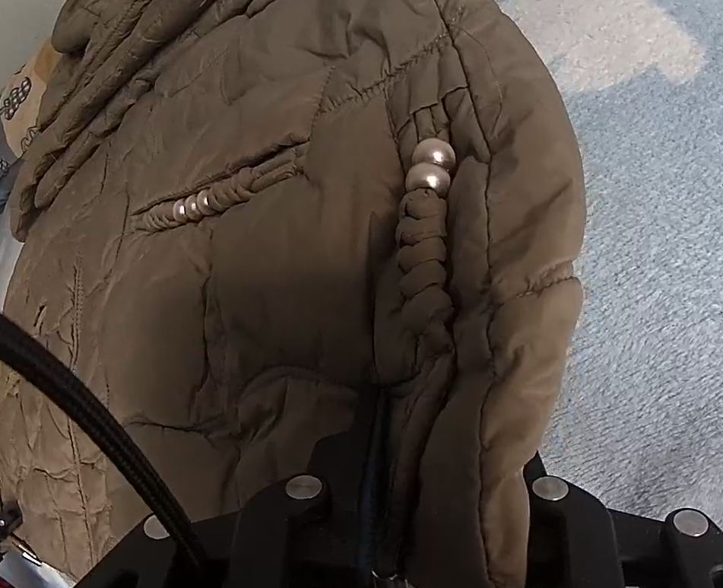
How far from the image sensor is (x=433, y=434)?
0.295 feet

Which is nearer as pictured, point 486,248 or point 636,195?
point 486,248

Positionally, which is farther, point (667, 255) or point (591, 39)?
point (591, 39)

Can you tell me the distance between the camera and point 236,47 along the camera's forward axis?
21.5 cm

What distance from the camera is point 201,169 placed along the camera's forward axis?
191mm

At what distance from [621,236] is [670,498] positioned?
7.7cm

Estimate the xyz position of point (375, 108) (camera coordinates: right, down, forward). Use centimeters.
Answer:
(0.3, -5.8, 13.7)

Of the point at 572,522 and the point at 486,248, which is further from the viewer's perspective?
the point at 486,248

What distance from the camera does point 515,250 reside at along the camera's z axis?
89 millimetres

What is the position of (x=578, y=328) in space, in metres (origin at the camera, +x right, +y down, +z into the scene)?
(0.061, 0.010, 0.122)

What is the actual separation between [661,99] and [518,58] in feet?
0.18

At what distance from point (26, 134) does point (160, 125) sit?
0.81m

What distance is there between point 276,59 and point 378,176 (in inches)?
3.84

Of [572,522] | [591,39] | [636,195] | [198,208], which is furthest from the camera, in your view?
[198,208]

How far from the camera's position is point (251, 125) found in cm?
17.4

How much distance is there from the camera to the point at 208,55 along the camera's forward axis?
0.24 metres

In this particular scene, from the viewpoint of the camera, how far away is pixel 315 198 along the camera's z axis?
5.48 inches

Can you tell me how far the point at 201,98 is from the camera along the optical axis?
22.3cm

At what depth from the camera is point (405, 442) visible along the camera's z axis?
9.5 centimetres

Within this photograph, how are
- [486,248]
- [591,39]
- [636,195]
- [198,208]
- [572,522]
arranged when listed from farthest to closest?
[198,208], [591,39], [636,195], [486,248], [572,522]

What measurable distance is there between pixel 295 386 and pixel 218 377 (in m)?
0.04

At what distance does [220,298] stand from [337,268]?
5.1 centimetres

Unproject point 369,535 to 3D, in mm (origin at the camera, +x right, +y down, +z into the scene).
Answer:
(0, 41, 71)
